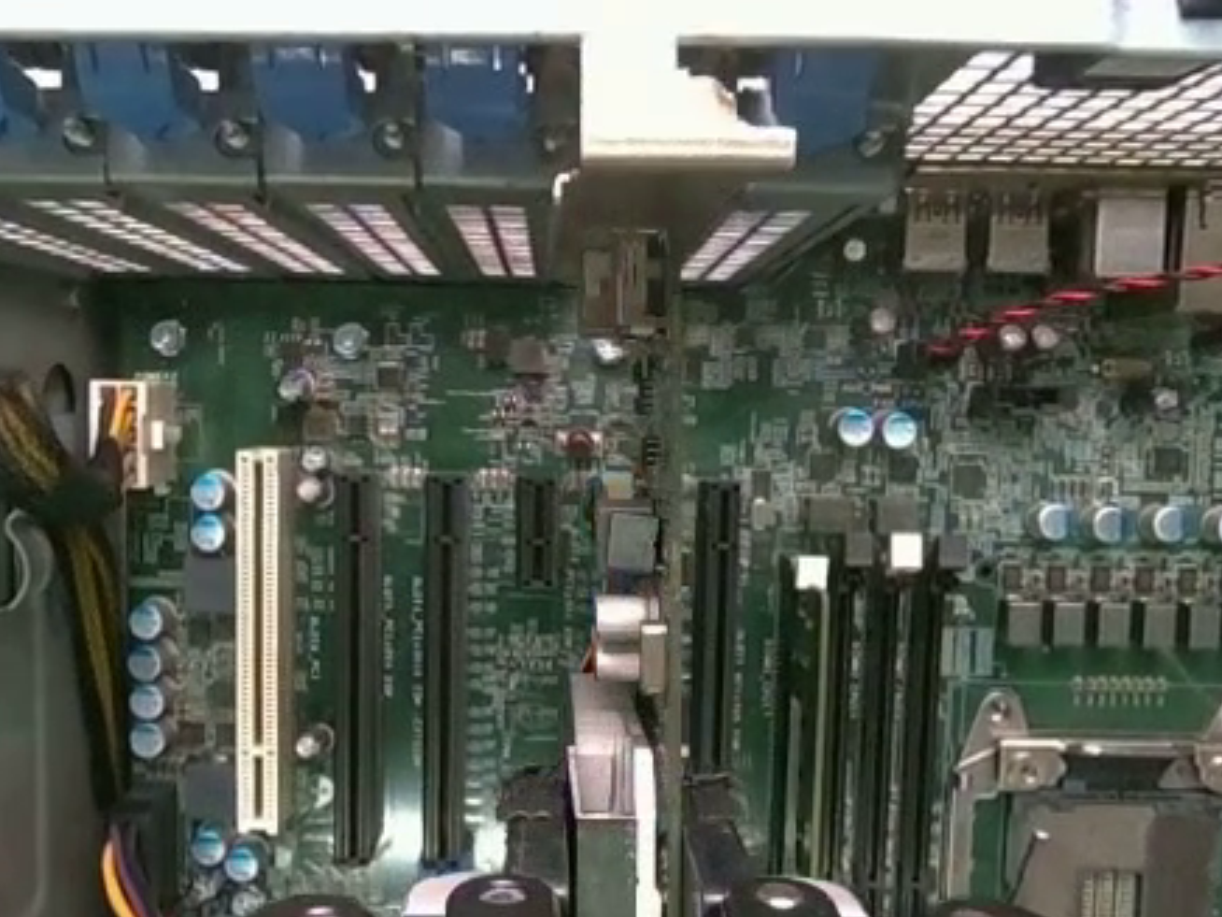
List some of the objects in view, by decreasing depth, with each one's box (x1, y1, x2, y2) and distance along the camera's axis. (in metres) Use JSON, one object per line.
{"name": "black PCIe slot", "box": [689, 482, 740, 771], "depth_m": 0.254}
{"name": "blue capacitor", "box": [191, 824, 227, 869], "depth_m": 0.253}
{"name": "blue capacitor", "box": [224, 841, 266, 886], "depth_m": 0.253}
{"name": "blue capacitor", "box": [129, 721, 168, 760], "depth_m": 0.251}
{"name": "black PCIe slot", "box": [423, 477, 471, 864], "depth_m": 0.251}
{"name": "blue capacitor", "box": [129, 684, 168, 724], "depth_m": 0.251}
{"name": "blue capacitor", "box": [126, 597, 179, 642], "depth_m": 0.250}
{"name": "black PCIe slot", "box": [334, 474, 384, 864], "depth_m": 0.250}
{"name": "blue capacitor", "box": [188, 513, 227, 555], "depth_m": 0.248}
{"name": "blue capacitor", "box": [188, 468, 235, 513], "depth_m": 0.248}
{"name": "blue capacitor", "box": [880, 409, 919, 451], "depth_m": 0.247}
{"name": "black PCIe slot", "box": [516, 477, 561, 589], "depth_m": 0.247}
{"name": "white PCI slot", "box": [235, 449, 297, 836], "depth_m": 0.242}
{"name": "blue plastic clip", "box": [70, 42, 202, 143], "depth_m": 0.131}
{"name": "blue plastic clip", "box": [771, 48, 877, 157], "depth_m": 0.130}

